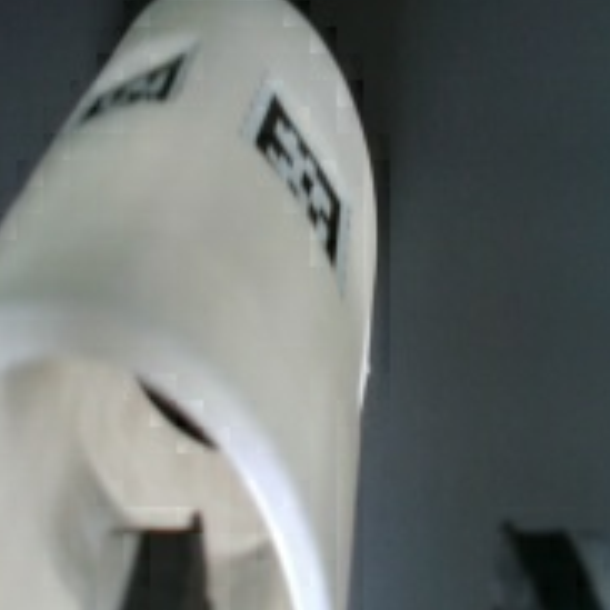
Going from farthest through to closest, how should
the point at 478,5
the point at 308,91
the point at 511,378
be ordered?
the point at 511,378 > the point at 478,5 > the point at 308,91

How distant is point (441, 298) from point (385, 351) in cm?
2.0

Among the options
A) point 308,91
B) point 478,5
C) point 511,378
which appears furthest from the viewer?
point 511,378

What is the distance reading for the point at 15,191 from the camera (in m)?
0.160

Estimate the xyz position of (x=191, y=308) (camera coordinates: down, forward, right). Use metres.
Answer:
(0.000, 0.066, -0.014)

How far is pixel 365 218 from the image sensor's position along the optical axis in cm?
13.2

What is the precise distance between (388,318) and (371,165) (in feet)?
0.092

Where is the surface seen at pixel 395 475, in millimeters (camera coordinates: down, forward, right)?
(32, 175, 30)

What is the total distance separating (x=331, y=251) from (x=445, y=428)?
85mm

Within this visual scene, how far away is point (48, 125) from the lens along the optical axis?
15.5 centimetres

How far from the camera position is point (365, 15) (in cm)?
14.6

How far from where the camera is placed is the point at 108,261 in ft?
0.214

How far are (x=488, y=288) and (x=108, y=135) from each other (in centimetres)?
11.7

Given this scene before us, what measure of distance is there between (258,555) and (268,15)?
0.078 m

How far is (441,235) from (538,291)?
32 millimetres

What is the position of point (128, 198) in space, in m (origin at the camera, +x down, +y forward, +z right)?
(-0.008, 0.074, -0.025)

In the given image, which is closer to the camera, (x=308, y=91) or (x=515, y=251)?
(x=308, y=91)

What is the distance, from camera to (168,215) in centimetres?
7.4

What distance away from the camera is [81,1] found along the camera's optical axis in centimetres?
14.8

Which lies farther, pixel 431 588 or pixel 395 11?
pixel 431 588

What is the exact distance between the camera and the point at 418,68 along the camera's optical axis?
0.488ft

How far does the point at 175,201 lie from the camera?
2.98 inches

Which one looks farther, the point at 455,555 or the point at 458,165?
the point at 455,555
